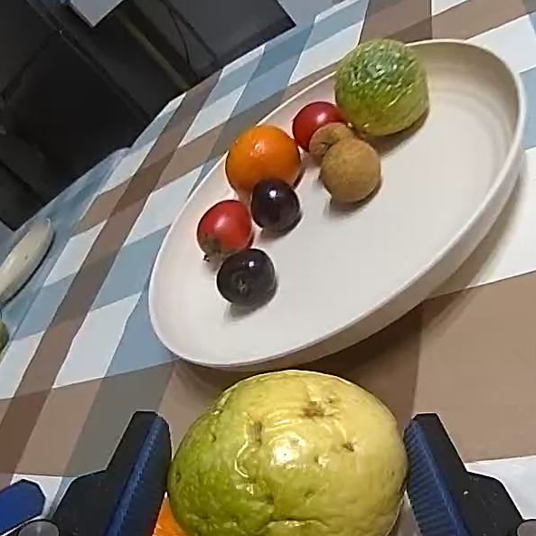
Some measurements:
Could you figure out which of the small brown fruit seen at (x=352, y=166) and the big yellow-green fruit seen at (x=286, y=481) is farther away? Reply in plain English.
Out of the small brown fruit seen at (x=352, y=166) and the big yellow-green fruit seen at (x=286, y=481), the one further from the camera is the small brown fruit.

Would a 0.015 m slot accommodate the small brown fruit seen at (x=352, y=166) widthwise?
nope

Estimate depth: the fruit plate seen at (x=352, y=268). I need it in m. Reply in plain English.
The z-distance from the camera to the fruit plate seen at (x=352, y=268) is 0.225 m.

